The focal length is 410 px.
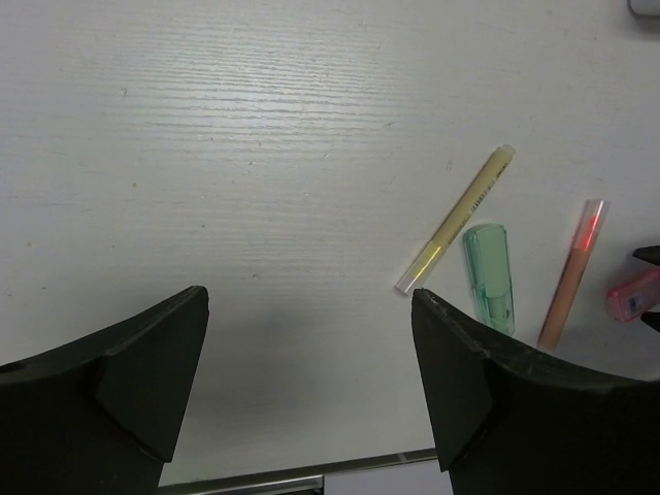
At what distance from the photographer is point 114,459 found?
0.086 m

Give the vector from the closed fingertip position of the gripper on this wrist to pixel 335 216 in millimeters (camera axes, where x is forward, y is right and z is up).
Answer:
(101, 14, 39)

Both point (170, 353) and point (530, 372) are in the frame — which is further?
point (170, 353)

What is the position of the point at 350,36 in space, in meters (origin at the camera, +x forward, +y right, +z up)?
(0.236, 0.016, 0.126)

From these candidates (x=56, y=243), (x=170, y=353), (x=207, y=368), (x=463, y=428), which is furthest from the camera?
(x=207, y=368)

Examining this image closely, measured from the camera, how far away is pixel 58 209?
0.215m

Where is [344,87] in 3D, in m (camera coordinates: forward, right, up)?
(0.240, 0.014, 0.098)

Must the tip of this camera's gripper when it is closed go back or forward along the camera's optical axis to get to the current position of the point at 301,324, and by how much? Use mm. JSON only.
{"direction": "forward", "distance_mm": 107}

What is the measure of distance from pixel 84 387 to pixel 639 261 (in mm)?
377

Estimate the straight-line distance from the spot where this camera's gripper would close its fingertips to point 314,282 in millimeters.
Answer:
105

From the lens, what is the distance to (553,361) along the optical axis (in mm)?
80

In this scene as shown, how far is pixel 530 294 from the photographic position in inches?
11.53

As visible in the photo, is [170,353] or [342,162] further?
[342,162]

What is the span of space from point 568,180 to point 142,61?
28.5 cm

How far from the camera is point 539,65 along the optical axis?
267 millimetres

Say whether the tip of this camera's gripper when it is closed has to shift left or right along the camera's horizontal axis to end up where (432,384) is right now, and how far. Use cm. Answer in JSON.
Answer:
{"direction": "right", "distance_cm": 3.8}

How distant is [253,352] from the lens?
0.252 metres

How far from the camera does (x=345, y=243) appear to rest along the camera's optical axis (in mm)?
255

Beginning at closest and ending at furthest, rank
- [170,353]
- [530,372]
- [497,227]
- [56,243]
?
[530,372] → [170,353] → [56,243] → [497,227]

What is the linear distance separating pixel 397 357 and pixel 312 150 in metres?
0.148

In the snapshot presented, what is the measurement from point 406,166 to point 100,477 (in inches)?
8.83

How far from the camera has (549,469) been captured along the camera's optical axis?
6.2cm

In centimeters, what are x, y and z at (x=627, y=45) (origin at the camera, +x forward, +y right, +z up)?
(28.0, 21.3, 14.4)

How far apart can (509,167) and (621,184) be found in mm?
98

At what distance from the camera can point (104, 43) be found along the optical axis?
20.8 centimetres

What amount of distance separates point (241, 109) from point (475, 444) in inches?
8.02
